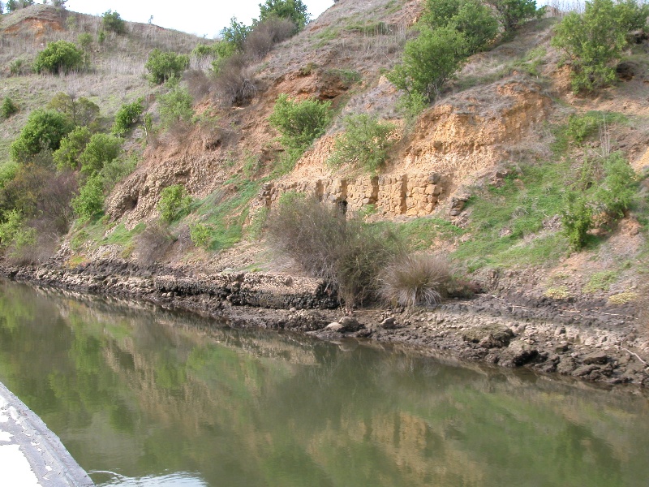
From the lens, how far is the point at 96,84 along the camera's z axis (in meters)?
56.1

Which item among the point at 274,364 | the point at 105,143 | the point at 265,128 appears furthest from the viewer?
the point at 105,143

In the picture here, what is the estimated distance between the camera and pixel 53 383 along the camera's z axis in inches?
517

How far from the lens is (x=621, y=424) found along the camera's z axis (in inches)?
404

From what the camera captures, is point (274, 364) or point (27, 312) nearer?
point (274, 364)

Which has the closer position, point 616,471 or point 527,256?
point 616,471

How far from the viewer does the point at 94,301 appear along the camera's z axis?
2562cm

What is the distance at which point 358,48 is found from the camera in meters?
33.1

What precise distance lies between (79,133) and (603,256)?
3605 cm

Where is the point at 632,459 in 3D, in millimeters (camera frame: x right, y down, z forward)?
(4485, 3150, 8992)

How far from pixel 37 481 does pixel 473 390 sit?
28.6 ft

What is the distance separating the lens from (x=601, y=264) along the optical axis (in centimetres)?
1474

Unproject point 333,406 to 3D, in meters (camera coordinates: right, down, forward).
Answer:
(0.16, 3.10, 11.78)

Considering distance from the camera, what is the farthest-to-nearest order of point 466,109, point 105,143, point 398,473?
point 105,143, point 466,109, point 398,473

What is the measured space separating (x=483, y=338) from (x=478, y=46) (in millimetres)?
16355

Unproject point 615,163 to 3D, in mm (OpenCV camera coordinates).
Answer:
(7642, -2100, 16219)

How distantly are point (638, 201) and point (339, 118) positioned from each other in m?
14.5

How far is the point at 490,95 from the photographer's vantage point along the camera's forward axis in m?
22.1

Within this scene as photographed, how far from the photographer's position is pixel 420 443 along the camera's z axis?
983 cm

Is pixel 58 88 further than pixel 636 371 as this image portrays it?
Yes

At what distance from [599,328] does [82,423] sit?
10.4 meters

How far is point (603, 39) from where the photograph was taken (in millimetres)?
21641

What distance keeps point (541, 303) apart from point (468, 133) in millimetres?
8498
